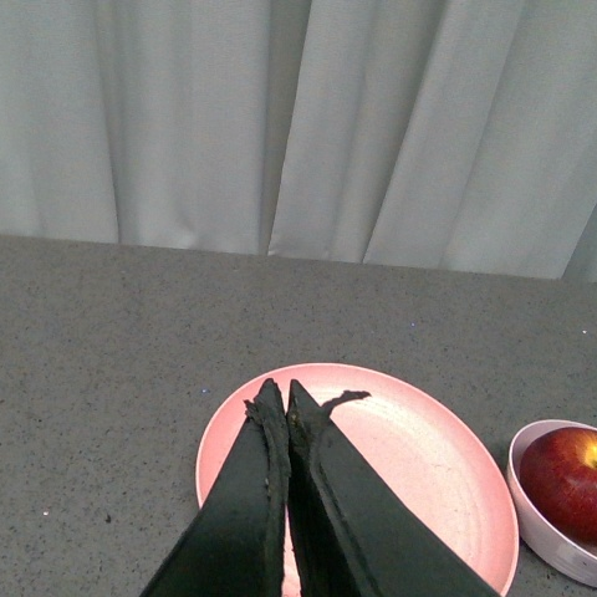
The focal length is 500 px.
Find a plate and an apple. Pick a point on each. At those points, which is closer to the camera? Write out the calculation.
Plate: at (429, 457), depth ≈ 40.0 cm
Apple: at (572, 469), depth ≈ 33.0 cm
Depths: 33.0 < 40.0
Closer to the camera: apple
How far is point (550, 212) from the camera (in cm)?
60.0
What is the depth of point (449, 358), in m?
0.52
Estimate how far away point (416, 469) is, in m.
0.39
